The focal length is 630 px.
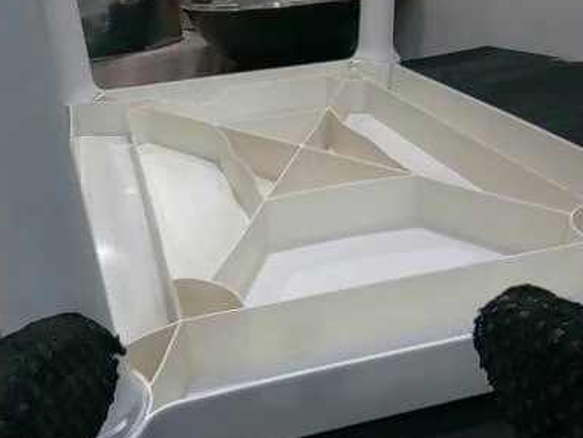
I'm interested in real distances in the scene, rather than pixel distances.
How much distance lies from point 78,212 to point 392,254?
20.9 cm

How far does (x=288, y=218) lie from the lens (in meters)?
0.358

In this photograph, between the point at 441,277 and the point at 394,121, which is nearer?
the point at 441,277

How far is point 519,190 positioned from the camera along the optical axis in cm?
41.2

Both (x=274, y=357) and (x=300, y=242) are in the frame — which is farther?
(x=300, y=242)

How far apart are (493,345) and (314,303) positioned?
151 millimetres

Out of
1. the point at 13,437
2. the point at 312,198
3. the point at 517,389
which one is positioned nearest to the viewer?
the point at 13,437

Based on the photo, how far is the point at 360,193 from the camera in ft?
1.199

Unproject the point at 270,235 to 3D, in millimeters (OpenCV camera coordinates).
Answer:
(-12, 9, 357)

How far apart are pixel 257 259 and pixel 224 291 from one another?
0.217ft

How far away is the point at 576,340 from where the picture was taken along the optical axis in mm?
81

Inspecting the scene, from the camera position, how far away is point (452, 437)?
0.798 ft

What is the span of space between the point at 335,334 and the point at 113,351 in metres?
0.166

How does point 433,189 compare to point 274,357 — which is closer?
point 274,357

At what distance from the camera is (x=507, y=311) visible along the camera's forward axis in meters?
0.098

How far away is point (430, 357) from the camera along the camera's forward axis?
0.732ft

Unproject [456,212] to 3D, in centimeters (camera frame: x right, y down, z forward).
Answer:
(9.3, -0.3, 36.2)

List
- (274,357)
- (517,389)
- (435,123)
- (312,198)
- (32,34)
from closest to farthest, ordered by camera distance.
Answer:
(517,389) → (32,34) → (274,357) → (312,198) → (435,123)

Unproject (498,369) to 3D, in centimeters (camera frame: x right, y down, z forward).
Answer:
(3.3, 2.4, 9.9)

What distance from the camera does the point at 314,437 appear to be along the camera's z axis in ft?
0.800

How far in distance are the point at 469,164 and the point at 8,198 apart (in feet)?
1.201

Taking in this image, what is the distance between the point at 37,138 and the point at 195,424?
0.114 metres

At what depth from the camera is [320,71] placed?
698mm
